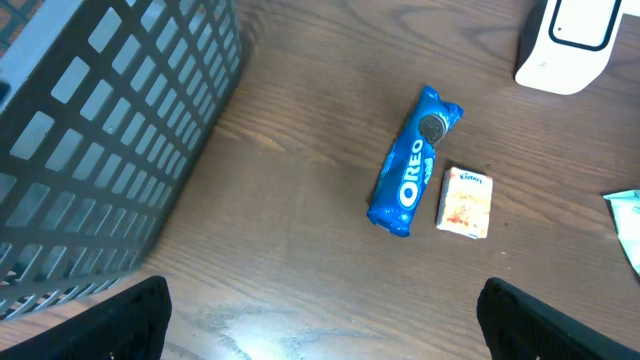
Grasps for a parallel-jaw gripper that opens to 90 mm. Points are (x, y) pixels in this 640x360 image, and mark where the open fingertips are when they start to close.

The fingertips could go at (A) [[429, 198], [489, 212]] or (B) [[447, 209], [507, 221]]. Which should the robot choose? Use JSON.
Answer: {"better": "A", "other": "finger_hits_object"}

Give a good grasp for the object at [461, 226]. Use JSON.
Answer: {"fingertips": [[427, 200], [492, 206]]}

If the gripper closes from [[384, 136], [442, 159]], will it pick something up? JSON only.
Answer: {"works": true}

